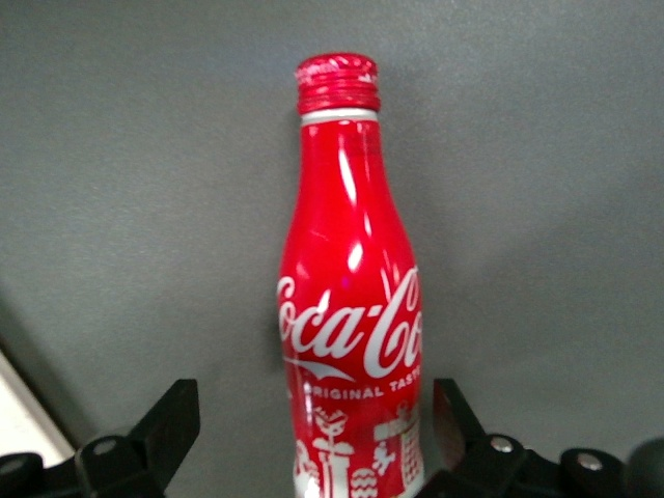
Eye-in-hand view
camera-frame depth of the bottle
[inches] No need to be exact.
5

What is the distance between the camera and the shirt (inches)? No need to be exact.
can't see any shirt

